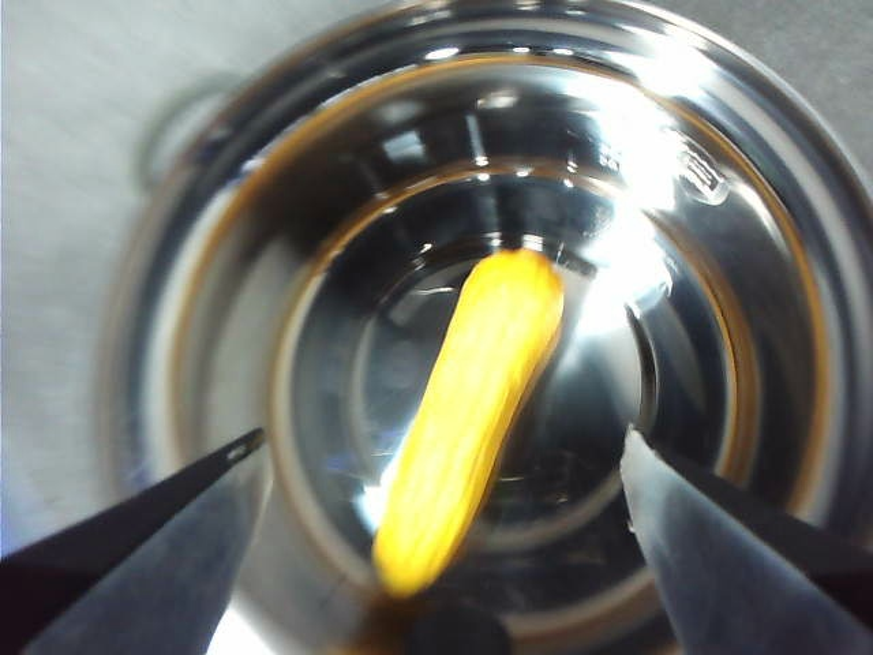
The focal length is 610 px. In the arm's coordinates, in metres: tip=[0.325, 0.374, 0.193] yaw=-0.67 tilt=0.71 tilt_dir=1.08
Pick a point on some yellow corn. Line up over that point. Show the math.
Yellow corn: pixel (471, 410)
Going straight down, the gripper lands at: (480, 477)
Error right in the picture ≈ -0.002 m
Error up in the picture ≈ 0.022 m
Picture right, in the arm's axes = (cos(yaw), sin(yaw)) = (cos(-0.67), sin(-0.67)) = (0.784, -0.621)
Picture up, in the arm's axes = (-sin(yaw), cos(yaw)) = (0.621, 0.784)
Move = error right × picture right + error up × picture up = -0.002 × (0.784, -0.621) + 0.022 × (0.621, 0.784) = (0.012, 0.018) m
Target = tip + move = (0.325, 0.374) + (0.012, 0.018) = (0.337, 0.392) m
Distance to move = √(0.012² + 0.018²) = 0.022 m
Lined up to begin with (within 0.02 m)? 0.022 ≥ 0.02, so no
